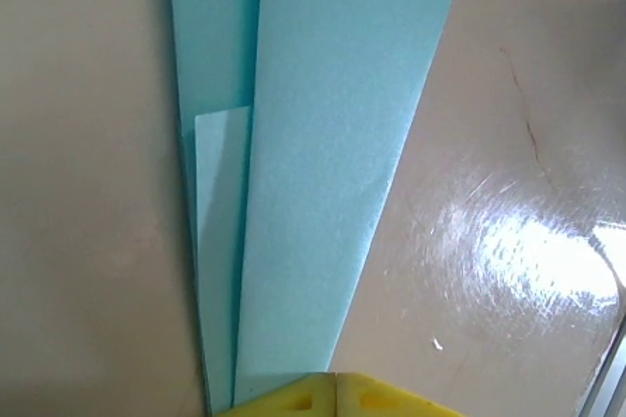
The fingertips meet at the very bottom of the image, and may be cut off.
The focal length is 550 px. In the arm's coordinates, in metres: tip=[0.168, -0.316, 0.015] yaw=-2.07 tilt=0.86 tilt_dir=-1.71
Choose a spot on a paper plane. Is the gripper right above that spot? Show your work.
Paper plane: pixel (341, 72)
Spot straight below the gripper: (320, 395)
Offset right in the picture: about 0.002 m
Offset up in the picture: about 0.055 m
Picture right, in the arm's axes = (cos(yaw), sin(yaw)) = (cos(-2.07), sin(-2.07)) = (-0.479, -0.878)
Picture up, in the arm's axes = (-sin(yaw), cos(yaw)) = (0.878, -0.479)
Move = offset right * picture right + offset up * picture up = 0.002 * (-0.479, -0.878) + 0.055 * (0.878, -0.479) = (0.047, -0.028) m
Goal = tip + move = (0.168, -0.316) + (0.047, -0.028) = (0.215, -0.344) m
Distance to move = sqrt(0.047^2 + (-0.028)^2) = 0.055 m
Lined up (within 0.02 m)? 0.055 >= 0.02, so no
